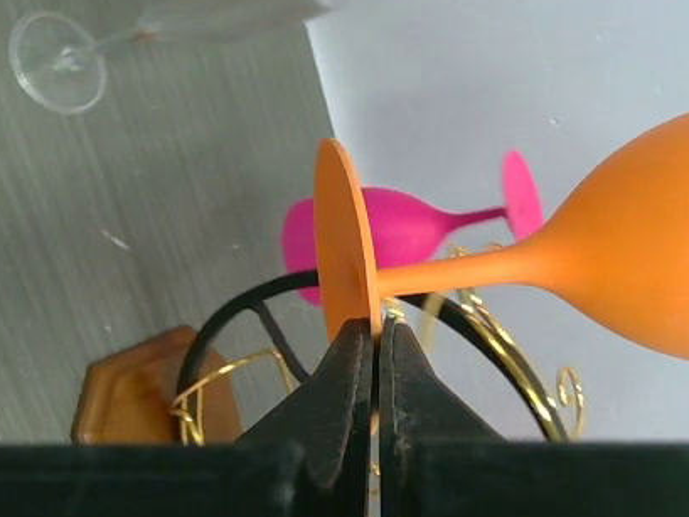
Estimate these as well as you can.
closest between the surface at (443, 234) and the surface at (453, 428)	the surface at (453, 428)
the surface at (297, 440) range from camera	0.082 meters
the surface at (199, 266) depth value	0.537 meters
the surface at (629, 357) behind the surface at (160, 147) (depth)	0.170 meters
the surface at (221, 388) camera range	0.519 meters
